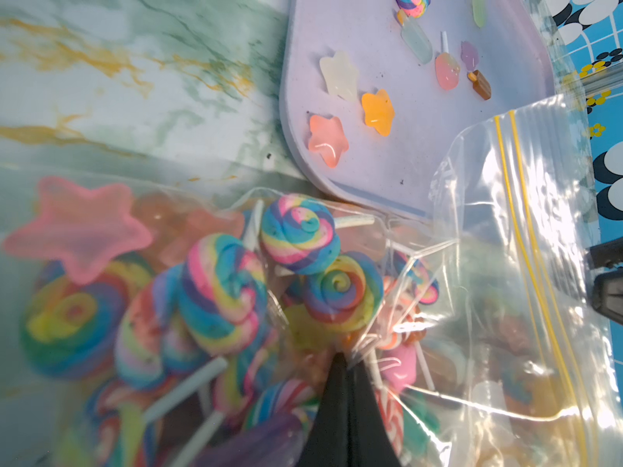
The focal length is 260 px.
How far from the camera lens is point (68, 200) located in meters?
0.076

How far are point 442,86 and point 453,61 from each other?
0.102 feet

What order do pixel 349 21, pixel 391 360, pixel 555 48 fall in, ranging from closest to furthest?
pixel 391 360, pixel 349 21, pixel 555 48

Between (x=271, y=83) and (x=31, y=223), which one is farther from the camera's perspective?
(x=271, y=83)

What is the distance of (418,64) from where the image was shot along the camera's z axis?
0.517ft

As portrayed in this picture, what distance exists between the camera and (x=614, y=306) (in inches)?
3.67

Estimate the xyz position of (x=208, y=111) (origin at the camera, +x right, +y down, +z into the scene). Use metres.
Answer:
(-0.036, -0.041, 0.096)

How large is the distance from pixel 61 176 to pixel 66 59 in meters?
0.031

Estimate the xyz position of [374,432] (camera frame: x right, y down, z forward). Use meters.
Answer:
(0.015, 0.043, 0.061)

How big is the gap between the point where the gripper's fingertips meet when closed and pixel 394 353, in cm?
2.4

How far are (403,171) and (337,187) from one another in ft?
0.166

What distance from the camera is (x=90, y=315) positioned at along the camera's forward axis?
69 millimetres

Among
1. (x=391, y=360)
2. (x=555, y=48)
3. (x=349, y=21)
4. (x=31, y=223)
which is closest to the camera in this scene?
(x=31, y=223)

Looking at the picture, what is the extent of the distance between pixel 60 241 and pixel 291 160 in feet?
0.232

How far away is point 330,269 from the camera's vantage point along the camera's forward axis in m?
0.089

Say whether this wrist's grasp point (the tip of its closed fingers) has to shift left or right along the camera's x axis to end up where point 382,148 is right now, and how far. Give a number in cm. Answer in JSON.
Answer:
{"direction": "right", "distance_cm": 2.7}

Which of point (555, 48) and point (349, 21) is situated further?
point (555, 48)

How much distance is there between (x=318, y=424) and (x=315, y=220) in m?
0.053

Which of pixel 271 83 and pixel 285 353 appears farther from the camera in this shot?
pixel 271 83

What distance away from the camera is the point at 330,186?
0.348ft

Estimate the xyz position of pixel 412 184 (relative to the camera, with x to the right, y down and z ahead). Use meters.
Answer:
(0.060, -0.028, 0.147)

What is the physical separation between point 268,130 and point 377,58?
8.2 centimetres

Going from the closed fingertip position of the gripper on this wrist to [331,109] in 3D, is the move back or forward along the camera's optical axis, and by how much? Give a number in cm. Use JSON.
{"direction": "forward", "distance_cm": 2.2}

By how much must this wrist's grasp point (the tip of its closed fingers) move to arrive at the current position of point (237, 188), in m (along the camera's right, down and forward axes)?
(-0.038, -0.061, 0.001)

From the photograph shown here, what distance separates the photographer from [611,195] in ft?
1.701

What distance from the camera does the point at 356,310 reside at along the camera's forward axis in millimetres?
86

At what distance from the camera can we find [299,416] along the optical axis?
70mm
